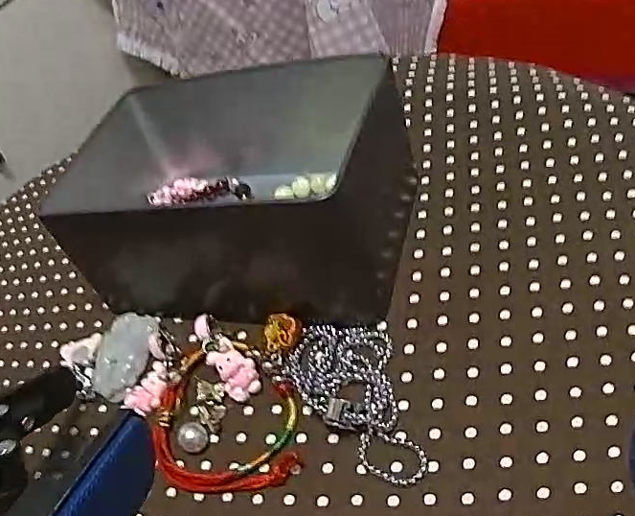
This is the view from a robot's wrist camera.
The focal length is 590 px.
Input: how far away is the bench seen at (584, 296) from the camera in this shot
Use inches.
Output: Approximately 8.2 inches
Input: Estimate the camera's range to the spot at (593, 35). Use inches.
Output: Approximately 47.1 inches
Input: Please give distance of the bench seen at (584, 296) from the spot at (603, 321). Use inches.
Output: Approximately 0.5 inches
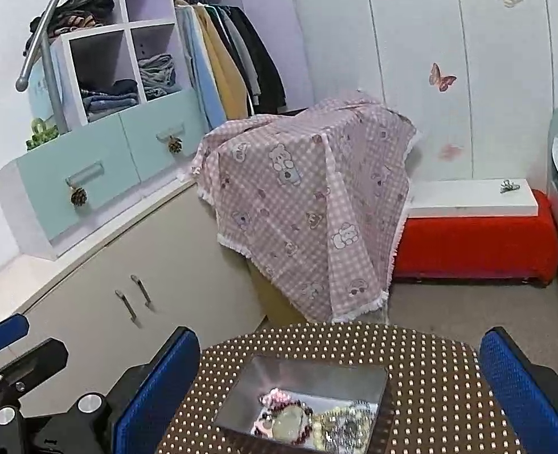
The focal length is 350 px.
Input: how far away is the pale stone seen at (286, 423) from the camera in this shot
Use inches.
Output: Approximately 12.8 inches
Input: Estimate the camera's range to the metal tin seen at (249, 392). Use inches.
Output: Approximately 13.2 inches
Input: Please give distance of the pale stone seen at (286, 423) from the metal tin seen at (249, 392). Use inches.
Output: Approximately 2.0 inches
